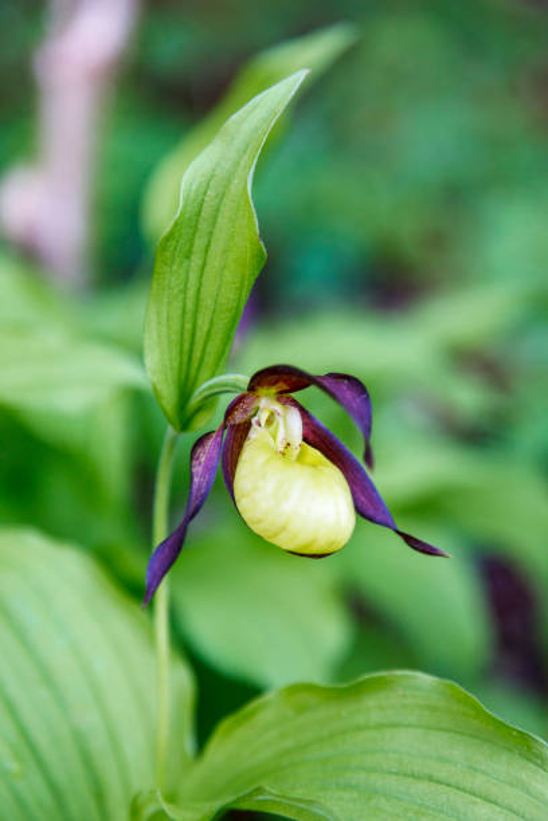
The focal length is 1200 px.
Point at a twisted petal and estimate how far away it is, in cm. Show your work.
Pixel: (199, 487)
Edge pixels: (143, 603), (242, 393)
Apparent size = √((242 − 143)² + (603 − 393)²) = 232 px
Physical size ≈ 6.2 cm
Depth = focal length × physical size ÷ apparent size = 1200 × 6.2 ÷ 232 = 32.1 cm
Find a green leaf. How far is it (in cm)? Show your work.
Pixel: (210, 256)
Edge pixels: (164, 412), (285, 79)
Apparent size = √((285 − 164)² + (412 − 79)²) = 354 px
Physical size ≈ 9.7 cm
Depth = focal length × physical size ÷ apparent size = 1200 × 9.7 ÷ 354 = 32.9 cm
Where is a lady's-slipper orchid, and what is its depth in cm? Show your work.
Pixel: (285, 470)
Edge pixels: (151, 558), (368, 440)
Apparent size = √((368 − 151)² + (558 − 440)²) = 247 px
Physical size ≈ 6.7 cm
Depth = focal length × physical size ÷ apparent size = 1200 × 6.7 ÷ 247 = 32.6 cm
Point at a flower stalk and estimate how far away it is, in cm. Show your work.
Pixel: (163, 605)
Edge pixels: (160, 788), (168, 428)
Apparent size = √((168 − 160)² + (788 − 428)²) = 360 px
Physical size ≈ 10.8 cm
Depth = focal length × physical size ÷ apparent size = 1200 × 10.8 ÷ 360 = 36.0 cm
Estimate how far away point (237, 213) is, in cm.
32.4
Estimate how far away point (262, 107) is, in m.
0.317
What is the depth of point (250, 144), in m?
0.316
